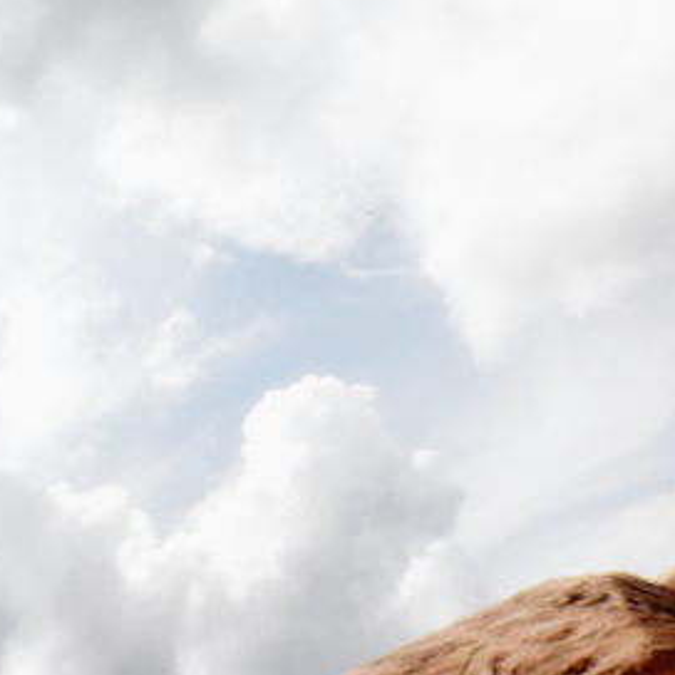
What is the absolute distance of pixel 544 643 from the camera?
58.8 ft

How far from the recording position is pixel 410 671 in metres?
18.0

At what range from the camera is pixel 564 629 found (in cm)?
1867

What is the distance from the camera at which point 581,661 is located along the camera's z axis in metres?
16.8

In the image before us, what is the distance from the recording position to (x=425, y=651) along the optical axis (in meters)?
19.2

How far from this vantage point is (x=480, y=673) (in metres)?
17.3
